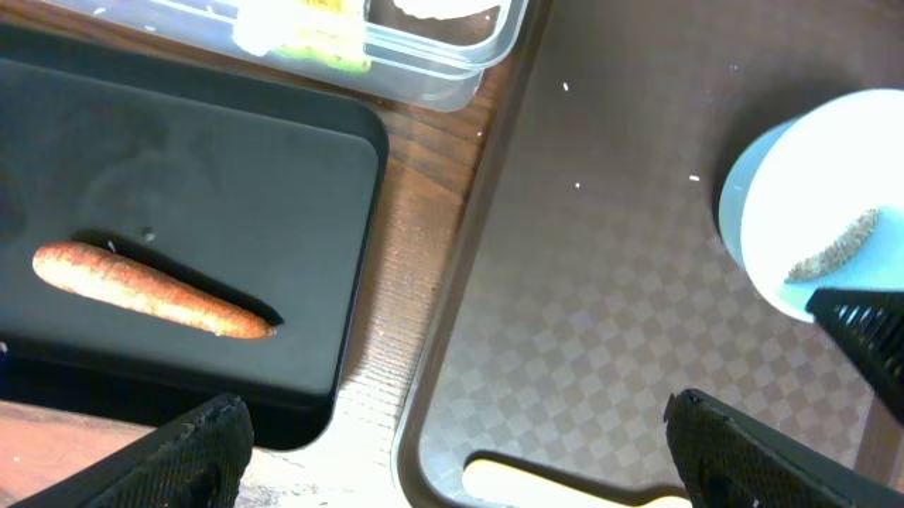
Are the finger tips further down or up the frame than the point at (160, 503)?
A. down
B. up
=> B
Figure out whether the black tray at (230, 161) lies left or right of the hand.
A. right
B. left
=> B
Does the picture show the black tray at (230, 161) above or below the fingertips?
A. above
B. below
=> A
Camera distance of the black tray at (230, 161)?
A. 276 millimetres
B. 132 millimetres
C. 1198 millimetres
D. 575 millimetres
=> A
